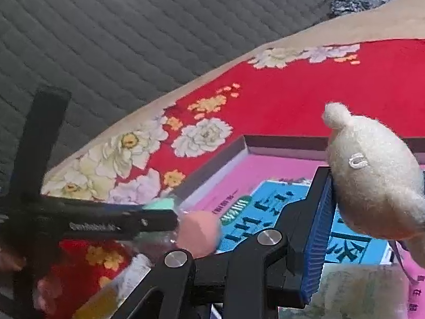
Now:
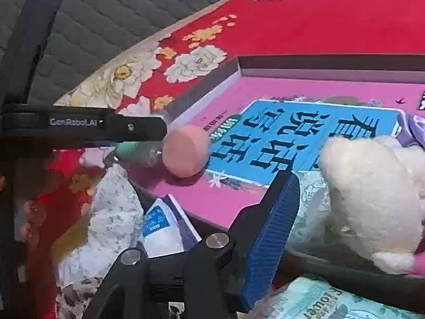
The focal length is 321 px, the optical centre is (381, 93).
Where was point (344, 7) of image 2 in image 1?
[345, 79]
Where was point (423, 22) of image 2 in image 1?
[423, 95]
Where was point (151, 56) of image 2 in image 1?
[157, 126]
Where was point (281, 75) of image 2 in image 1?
[287, 156]
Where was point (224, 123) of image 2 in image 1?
[235, 205]
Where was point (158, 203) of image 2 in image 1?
hidden
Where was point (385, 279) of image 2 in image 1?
out of view
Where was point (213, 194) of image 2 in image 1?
hidden
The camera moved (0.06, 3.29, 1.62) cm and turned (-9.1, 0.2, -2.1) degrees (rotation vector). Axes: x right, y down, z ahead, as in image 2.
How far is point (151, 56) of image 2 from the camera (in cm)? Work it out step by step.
Same point in image 1: (157, 126)
Lens distortion: too large to triangulate
Depth by eye ≈ 44.9 cm
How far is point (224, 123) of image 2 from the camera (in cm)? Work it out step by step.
Same point in image 1: (235, 205)
Lens distortion: too large to triangulate
Depth by eye ≈ 29.9 cm
